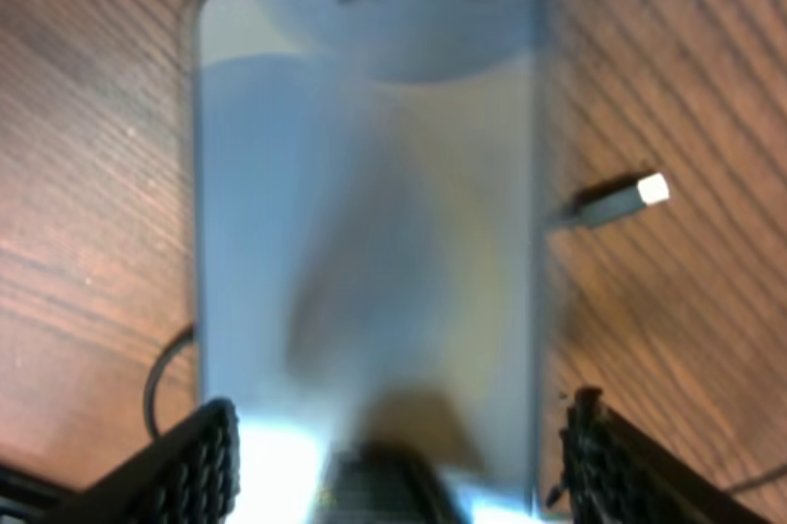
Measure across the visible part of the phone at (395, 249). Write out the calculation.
Physical span ≈ 13.2 cm
Endpoints: (197, 252), (543, 248)
Apparent span = √((543 − 197)² + (252 − 248)²) = 346 px
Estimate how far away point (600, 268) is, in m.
0.189
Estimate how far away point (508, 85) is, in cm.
14.3
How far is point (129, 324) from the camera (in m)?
0.222
